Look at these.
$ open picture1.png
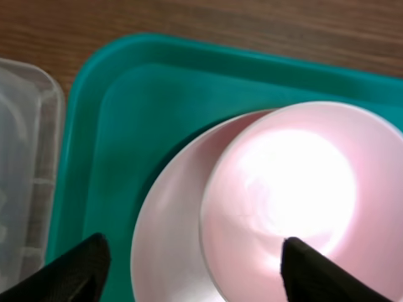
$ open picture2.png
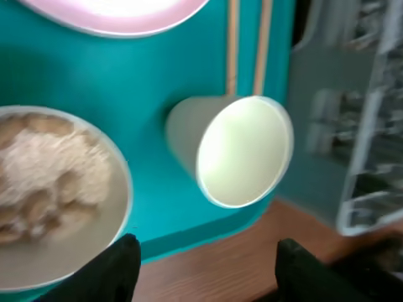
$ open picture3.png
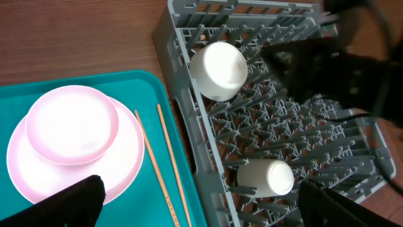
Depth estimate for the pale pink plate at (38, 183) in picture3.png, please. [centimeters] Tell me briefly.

Roughly 29.9 centimeters from the viewpoint.

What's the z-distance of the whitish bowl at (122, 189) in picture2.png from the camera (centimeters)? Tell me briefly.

Roughly 20.2 centimeters.

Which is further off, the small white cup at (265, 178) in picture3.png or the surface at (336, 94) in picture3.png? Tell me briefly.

Looks like the small white cup at (265, 178) in picture3.png.

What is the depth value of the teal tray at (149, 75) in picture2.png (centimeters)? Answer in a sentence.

The camera is 22.3 centimeters from the teal tray at (149, 75) in picture2.png.

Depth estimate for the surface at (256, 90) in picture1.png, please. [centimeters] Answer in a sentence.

The camera is 18.2 centimeters from the surface at (256, 90) in picture1.png.

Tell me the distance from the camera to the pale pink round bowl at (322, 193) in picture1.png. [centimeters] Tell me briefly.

Maybe 18.4 centimeters.

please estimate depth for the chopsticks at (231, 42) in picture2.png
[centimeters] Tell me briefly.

Close to 24.3 centimeters.

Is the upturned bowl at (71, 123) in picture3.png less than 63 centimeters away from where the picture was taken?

Yes

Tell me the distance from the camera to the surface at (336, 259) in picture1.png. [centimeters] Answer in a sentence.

The surface at (336, 259) in picture1.png sits about 18.6 centimeters away.

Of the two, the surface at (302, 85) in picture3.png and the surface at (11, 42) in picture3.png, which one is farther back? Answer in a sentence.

I'd go with the surface at (11, 42) in picture3.png.

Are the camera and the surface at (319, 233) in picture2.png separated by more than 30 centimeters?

Yes

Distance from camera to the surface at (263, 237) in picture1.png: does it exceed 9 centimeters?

Yes

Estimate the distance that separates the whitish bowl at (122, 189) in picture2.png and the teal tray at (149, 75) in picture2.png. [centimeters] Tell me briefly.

Approximately 9.3 centimeters.

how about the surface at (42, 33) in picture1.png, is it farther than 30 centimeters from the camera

No

